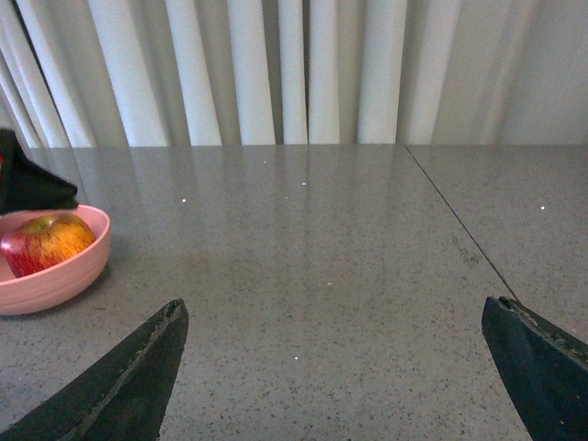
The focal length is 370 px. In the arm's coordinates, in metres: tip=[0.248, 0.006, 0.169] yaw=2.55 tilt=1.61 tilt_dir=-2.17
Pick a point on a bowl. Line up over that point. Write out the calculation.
Bowl: pixel (33, 293)
Spot straight below the gripper: below the image
Offset right in the image: about -0.217 m
Offset up in the image: about 0.148 m
Image right, in the arm's axes = (cos(yaw), sin(yaw)) = (cos(2.55), sin(2.55)) = (-0.830, 0.558)
Image up, in the arm's axes = (-sin(yaw), cos(yaw)) = (-0.558, -0.830)
Move = offset right * image right + offset up * image up = -0.217 * (-0.830, 0.558) + 0.148 * (-0.558, -0.830) = (0.098, -0.244) m
Target = tip + move = (0.248, 0.006) + (0.098, -0.244) = (0.346, -0.238) m
Length of the move = sqrt(0.098^2 + (-0.244)^2) = 0.263 m
Lined up before the move (within 0.02 m)? 0.263 >= 0.02, so no
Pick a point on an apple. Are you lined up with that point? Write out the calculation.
Apple: pixel (48, 239)
Spot straight below the gripper: below the image
Offset right in the image: about -0.225 m
Offset up in the image: about 0.195 m
Image right, in the arm's axes = (cos(yaw), sin(yaw)) = (cos(2.55), sin(2.55)) = (-0.830, 0.558)
Image up, in the arm's axes = (-sin(yaw), cos(yaw)) = (-0.558, -0.830)
Move = offset right * image right + offset up * image up = -0.225 * (-0.830, 0.558) + 0.195 * (-0.558, -0.830) = (0.078, -0.287) m
Target = tip + move = (0.248, 0.006) + (0.078, -0.287) = (0.326, -0.281) m
Length of the move = sqrt(0.078^2 + (-0.287)^2) = 0.297 m
Lined up (within 0.02 m)? 0.297 >= 0.02, so no
